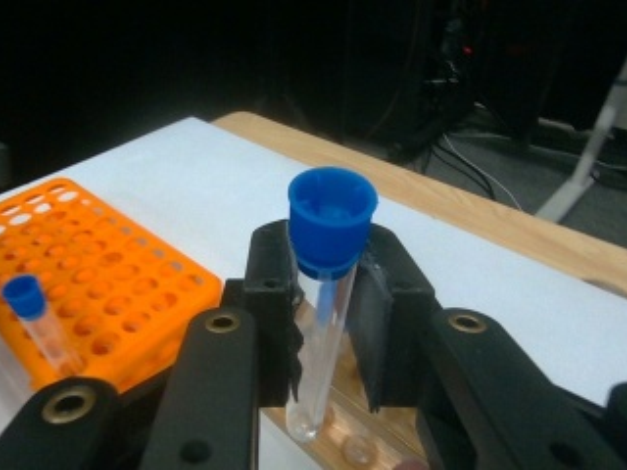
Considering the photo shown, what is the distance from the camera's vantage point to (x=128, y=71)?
1229 millimetres

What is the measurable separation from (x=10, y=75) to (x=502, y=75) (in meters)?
1.767

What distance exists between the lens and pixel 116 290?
11.18 inches

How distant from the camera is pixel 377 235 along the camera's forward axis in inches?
3.81

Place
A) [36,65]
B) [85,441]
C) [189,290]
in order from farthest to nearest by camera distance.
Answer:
[36,65] → [189,290] → [85,441]

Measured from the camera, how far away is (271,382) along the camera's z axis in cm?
8.2

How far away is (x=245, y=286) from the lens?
7.3cm

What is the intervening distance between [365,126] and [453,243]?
1336mm

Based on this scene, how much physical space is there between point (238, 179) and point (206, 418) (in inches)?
18.04

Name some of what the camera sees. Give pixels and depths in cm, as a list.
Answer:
- wooden rack (353,445): 23.9 cm

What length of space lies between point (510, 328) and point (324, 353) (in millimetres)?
277

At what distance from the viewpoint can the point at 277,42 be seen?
1550 millimetres

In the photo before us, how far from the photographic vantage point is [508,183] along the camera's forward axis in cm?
170.2

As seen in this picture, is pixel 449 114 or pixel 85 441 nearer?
pixel 85 441

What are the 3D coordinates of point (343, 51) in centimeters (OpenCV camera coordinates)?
(10.6, -65.8, 153.8)

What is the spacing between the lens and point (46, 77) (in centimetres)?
103.4

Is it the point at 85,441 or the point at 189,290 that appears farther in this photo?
the point at 189,290

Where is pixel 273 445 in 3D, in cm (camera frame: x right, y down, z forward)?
(-2.5, 12.7, 25.4)
